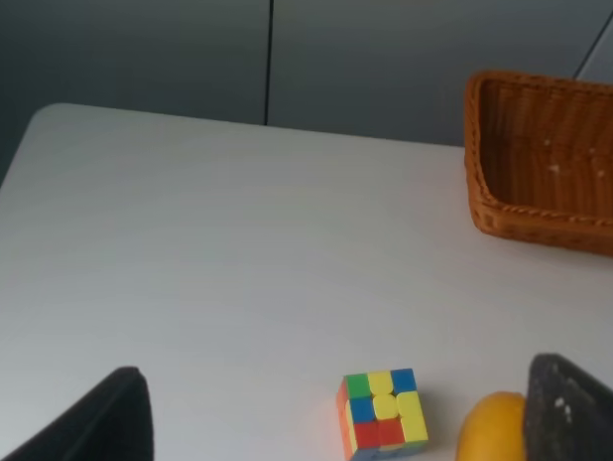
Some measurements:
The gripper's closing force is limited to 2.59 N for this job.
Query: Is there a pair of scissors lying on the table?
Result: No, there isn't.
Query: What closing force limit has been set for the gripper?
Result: The gripper's closing force is limited to 2.59 N.
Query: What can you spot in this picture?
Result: There's a brown woven basket, a colorful puzzle cube, a rounded yellow-orange object and dark gripper fingers around a pale tabletop.
Query: Find the distance between point x=543, y=397 and the camera.
Result: Approximately 0.102m.
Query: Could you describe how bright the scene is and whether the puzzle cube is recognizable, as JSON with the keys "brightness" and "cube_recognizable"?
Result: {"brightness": "somewhat dim", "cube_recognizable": true}
Query: Of point x=288, y=422 and the basket @ x=545, y=159, which lies nearer to the camera?
Result: Point x=288, y=422.
